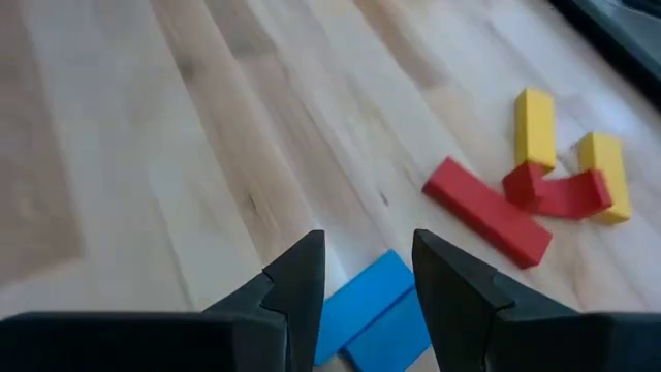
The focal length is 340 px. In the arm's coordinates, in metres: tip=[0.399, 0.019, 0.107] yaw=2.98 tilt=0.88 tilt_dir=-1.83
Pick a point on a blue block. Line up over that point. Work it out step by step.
Blue block: pixel (368, 295)
Where the gripper would land: (336, 300)
Offset right in the picture ~ 0.018 m
Offset up in the picture ~ 0.003 m
Picture right, in the arm's axes = (cos(yaw), sin(yaw)) = (cos(2.98), sin(2.98)) = (-0.987, 0.161)
Picture up, in the arm's axes = (-sin(yaw), cos(yaw)) = (-0.161, -0.987)
Move = offset right * picture right + offset up * picture up = 0.018 * (-0.987, 0.161) + 0.003 * (-0.161, -0.987) = (-0.018, 0.000) m
Target = tip + move = (0.399, 0.019) + (-0.018, 0.000) = (0.381, 0.019) m
Length of the move = sqrt((-0.018)**2 + 0.000**2) = 0.018 m
Lined up before moving (within 0.02 m)? 0.018 < 0.02, so yes
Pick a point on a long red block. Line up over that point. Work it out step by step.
Long red block: pixel (497, 220)
Where the gripper would land: (336, 300)
Offset right in the picture ~ 0.111 m
Offset up in the picture ~ 0.056 m
Picture right, in the arm's axes = (cos(yaw), sin(yaw)) = (cos(2.98), sin(2.98)) = (-0.987, 0.161)
Picture up, in the arm's axes = (-sin(yaw), cos(yaw)) = (-0.161, -0.987)
Move = offset right * picture right + offset up * picture up = 0.111 * (-0.987, 0.161) + 0.056 * (-0.161, -0.987) = (-0.119, -0.037) m
Target = tip + move = (0.399, 0.019) + (-0.119, -0.037) = (0.280, -0.018) m
Length of the move = sqrt((-0.119)**2 + (-0.037)**2) = 0.125 m
Lined up before moving (within 0.02 m)? 0.125 >= 0.02, so no
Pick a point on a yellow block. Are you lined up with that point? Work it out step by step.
Yellow block: pixel (535, 122)
Where the gripper would land: (336, 300)
Offset right in the picture ~ 0.164 m
Offset up in the picture ~ 0.143 m
Picture right, in the arm's axes = (cos(yaw), sin(yaw)) = (cos(2.98), sin(2.98)) = (-0.987, 0.161)
Picture up, in the arm's axes = (-sin(yaw), cos(yaw)) = (-0.161, -0.987)
Move = offset right * picture right + offset up * picture up = 0.164 * (-0.987, 0.161) + 0.143 * (-0.161, -0.987) = (-0.185, -0.115) m
Target = tip + move = (0.399, 0.019) + (-0.185, -0.115) = (0.214, -0.096) m
Length of the move = sqrt((-0.185)**2 + (-0.115)**2) = 0.218 m
Lined up (within 0.02 m)? 0.218 >= 0.02, so no
